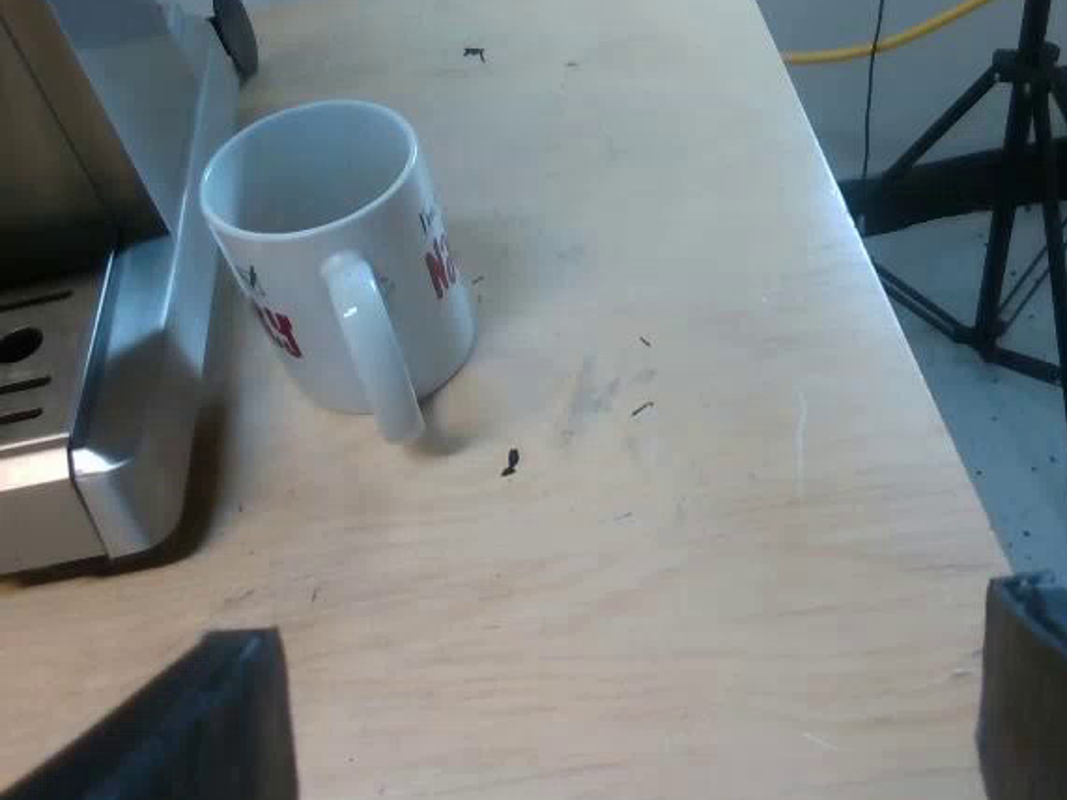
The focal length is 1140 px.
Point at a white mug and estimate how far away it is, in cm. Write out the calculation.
Pixel: (318, 200)
Opposite edges: (258, 315), (444, 226)
Size in the image = √((444 − 258)² + (315 − 226)²) = 206 px
True size ≈ 7.7 cm
Depth = focal length × true size ÷ size in the image = 1140 × 7.7 ÷ 206 = 42.6 cm
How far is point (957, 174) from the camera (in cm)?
160.3
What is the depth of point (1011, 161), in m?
1.260
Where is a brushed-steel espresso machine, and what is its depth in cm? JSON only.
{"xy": [118, 85], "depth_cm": 45.5}
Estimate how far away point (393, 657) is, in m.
0.391
